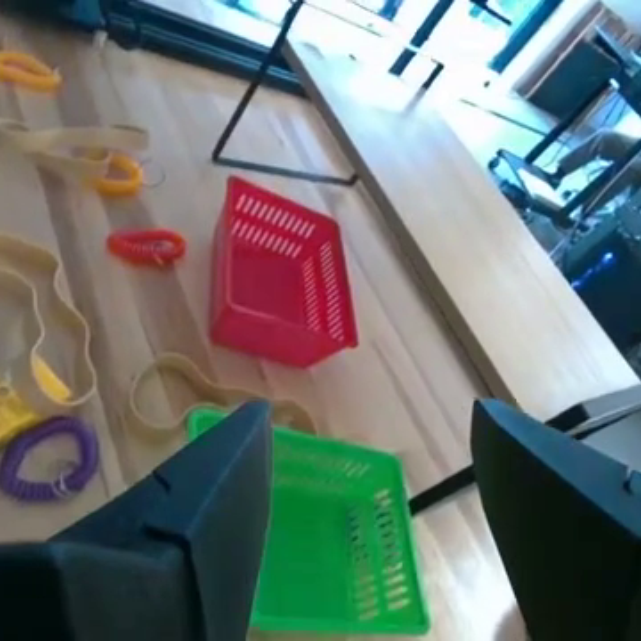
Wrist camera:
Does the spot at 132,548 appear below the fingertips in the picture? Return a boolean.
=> true
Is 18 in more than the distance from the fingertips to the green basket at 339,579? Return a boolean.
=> true
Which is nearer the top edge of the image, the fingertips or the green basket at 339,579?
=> the fingertips
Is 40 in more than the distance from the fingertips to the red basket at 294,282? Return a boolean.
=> true
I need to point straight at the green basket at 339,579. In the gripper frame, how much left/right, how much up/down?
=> 0.2 in left / 9.4 in down
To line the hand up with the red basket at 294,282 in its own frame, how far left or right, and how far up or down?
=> 1.8 in left / 4.1 in down
